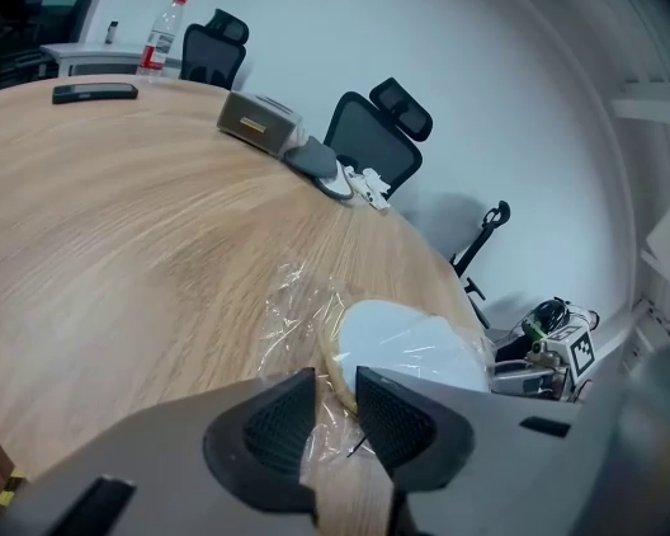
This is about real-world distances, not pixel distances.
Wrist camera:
Between the spot at (503, 280) and the spot at (472, 122), the distance is 1.413 m.
The distance between the lens and the spot at (258, 125) is 0.253 m.
In camera coordinates, the spot at (503, 280) has a depth of 1.522 m.
distance from the spot at (165, 172) to the spot at (174, 309) is roughly 0.140 m
